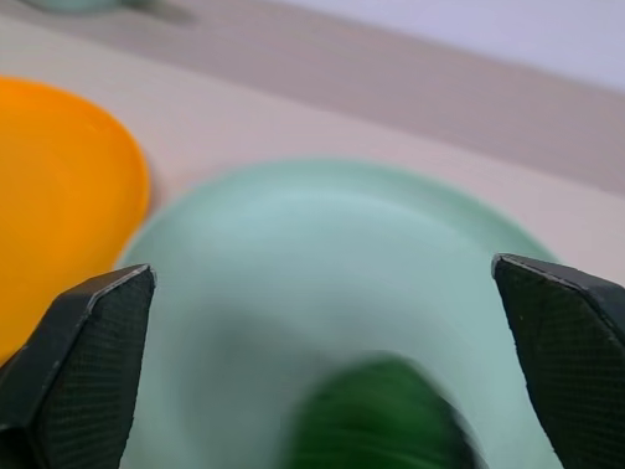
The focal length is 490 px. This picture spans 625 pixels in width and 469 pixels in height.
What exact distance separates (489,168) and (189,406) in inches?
9.82

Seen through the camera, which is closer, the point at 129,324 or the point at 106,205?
the point at 129,324

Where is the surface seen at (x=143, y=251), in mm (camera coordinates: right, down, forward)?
(-69, 7, 195)

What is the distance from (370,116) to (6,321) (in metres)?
0.265

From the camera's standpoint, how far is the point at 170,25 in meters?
0.413

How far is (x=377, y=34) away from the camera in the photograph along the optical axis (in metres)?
0.494

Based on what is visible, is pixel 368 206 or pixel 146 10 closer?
pixel 368 206

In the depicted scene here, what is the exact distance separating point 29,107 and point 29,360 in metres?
0.250

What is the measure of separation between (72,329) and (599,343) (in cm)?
7.4

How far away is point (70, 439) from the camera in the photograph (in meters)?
0.061

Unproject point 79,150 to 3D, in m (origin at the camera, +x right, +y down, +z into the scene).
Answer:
(-0.120, -0.043, 0.246)

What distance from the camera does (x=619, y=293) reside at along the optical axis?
0.252 feet

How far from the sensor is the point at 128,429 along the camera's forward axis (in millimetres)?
81

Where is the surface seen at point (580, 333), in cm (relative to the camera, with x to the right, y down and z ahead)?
(4.0, 1.5, 7.6)

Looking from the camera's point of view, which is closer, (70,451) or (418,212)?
(70,451)

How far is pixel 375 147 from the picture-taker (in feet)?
1.049

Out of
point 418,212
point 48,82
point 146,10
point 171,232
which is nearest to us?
point 171,232

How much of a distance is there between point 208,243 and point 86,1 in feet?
1.043

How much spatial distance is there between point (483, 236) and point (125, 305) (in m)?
0.197

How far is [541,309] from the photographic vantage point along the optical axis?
0.287 ft

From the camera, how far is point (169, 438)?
0.145 m

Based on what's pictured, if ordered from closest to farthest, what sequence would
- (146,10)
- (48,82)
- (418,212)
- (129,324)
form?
(129,324) → (418,212) → (48,82) → (146,10)

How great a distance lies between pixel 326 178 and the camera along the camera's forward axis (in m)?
0.259
